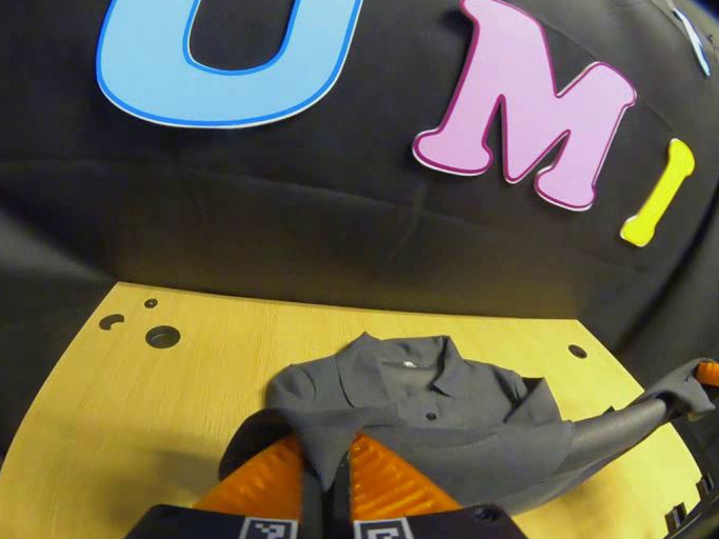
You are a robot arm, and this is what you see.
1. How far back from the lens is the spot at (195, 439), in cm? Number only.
28.7
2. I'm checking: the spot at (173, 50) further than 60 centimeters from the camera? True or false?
False
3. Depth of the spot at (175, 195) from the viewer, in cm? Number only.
36.0
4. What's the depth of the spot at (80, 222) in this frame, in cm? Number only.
34.6
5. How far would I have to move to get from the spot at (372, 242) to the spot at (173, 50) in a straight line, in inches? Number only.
14.9
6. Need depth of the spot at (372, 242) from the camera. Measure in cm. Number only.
47.1
